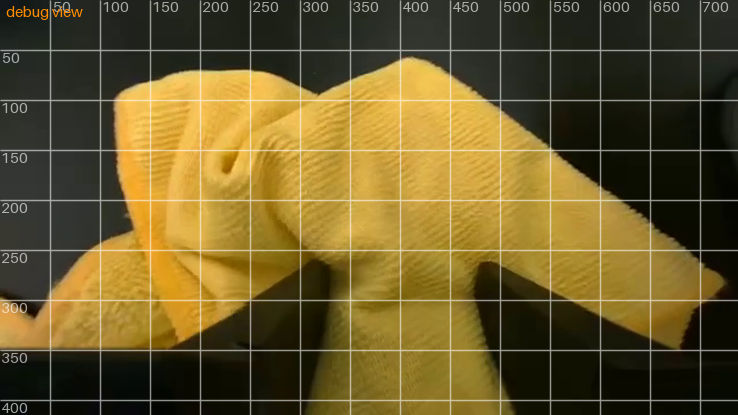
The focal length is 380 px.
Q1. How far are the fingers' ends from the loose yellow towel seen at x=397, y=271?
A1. ~1.6 cm.

